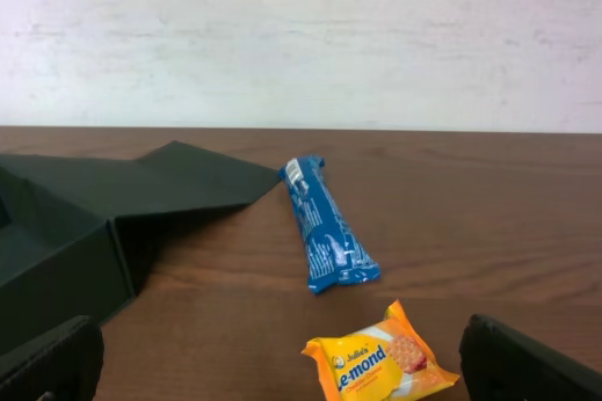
With the gripper not moving, is it right or left that the packet seen at x=340, y=262 must go in the image to align with it? Answer: left
As seen in the frame, on which horizontal side of the yellow snack pack seen at x=381, y=371 are the fingertips? Answer: left
Should the gripper be moved down or up in the picture so that it moves toward the yellow snack pack seen at x=381, y=371? Answer: down
